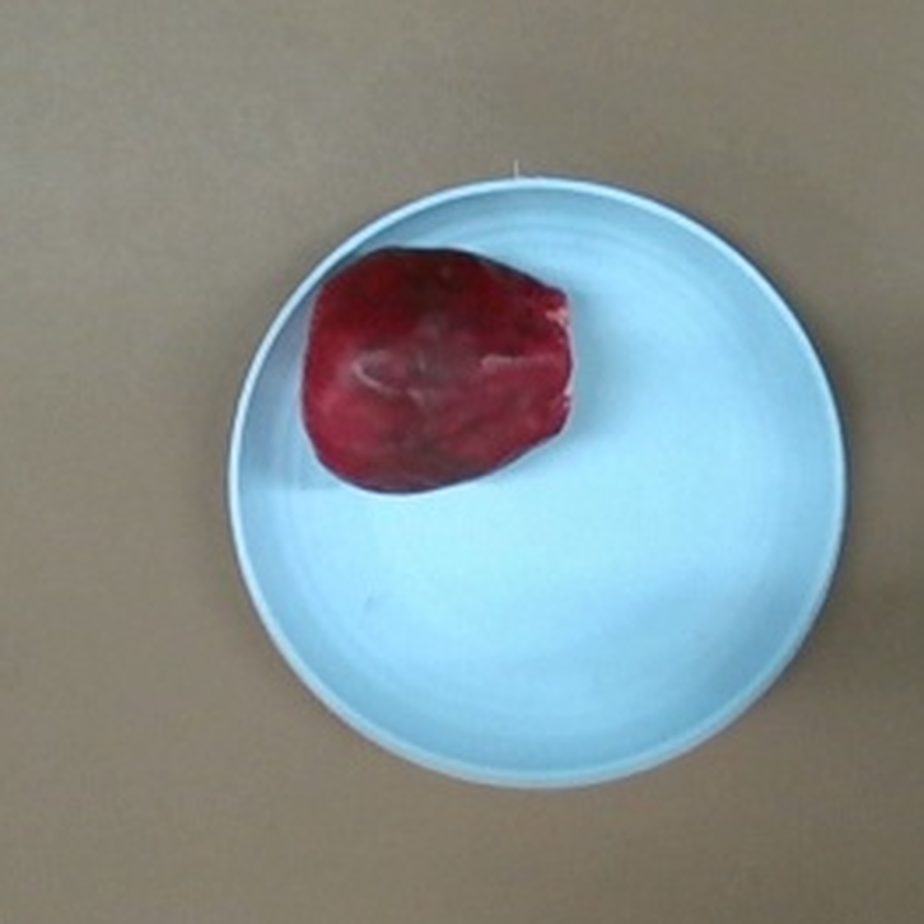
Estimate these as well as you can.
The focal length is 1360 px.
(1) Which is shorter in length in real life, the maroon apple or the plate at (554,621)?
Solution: maroon apple
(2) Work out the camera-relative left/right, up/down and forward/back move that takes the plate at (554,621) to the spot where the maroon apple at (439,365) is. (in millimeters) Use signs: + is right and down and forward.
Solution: (-35, -76, -104)
